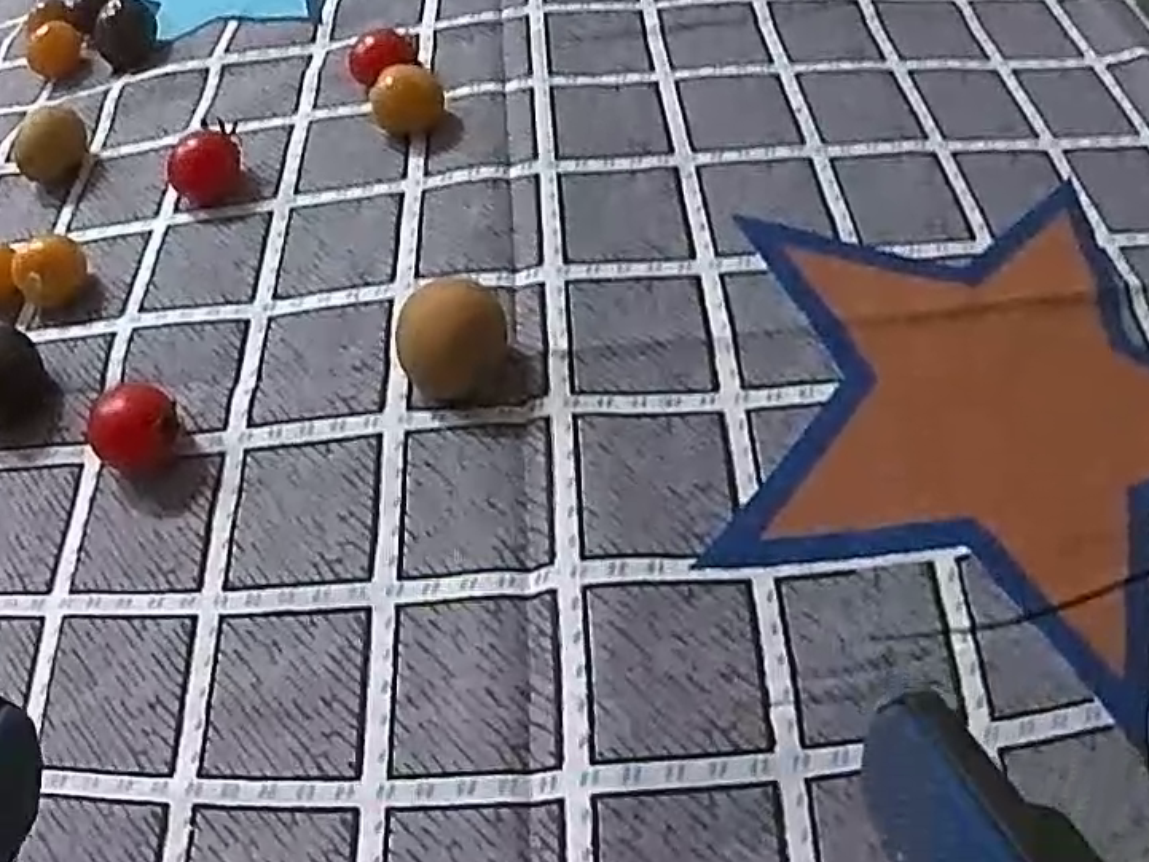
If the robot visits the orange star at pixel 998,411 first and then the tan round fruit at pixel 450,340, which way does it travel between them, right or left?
Left
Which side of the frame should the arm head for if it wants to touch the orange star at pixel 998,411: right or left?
Right
